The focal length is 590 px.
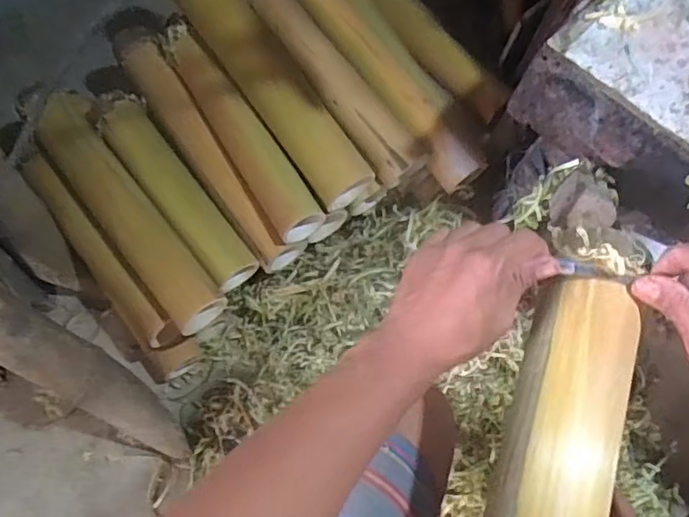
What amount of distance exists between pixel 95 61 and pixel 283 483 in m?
1.208

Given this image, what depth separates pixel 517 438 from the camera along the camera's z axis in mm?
398

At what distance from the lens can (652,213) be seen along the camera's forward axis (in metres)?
0.597

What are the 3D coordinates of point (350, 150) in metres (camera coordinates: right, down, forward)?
(0.008, -0.146, 0.799)

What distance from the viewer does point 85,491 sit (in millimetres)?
842

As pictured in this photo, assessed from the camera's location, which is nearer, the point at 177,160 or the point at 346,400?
the point at 346,400

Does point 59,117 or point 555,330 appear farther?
point 59,117

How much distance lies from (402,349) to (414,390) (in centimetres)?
2.7

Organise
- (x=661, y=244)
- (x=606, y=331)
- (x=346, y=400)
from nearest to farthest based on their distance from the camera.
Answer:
1. (x=346, y=400)
2. (x=606, y=331)
3. (x=661, y=244)

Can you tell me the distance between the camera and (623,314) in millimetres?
421

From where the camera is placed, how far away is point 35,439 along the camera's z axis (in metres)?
0.845

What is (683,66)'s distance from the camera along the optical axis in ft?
1.764

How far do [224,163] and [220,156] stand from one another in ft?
0.044

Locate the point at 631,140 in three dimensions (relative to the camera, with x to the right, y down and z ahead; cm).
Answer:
(26.8, -11.0, 55.5)

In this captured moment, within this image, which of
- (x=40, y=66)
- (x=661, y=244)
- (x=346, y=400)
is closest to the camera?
(x=346, y=400)

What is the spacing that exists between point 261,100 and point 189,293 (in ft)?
0.930

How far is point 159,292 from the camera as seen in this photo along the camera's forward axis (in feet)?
2.563

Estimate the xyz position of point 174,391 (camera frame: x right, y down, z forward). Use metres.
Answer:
(-0.259, 0.202, 0.884)

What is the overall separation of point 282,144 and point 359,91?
0.133 m

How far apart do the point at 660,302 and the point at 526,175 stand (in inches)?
14.46

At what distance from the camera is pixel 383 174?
82.2 centimetres

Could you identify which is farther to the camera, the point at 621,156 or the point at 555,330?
the point at 621,156

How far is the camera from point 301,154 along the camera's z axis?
80.5cm
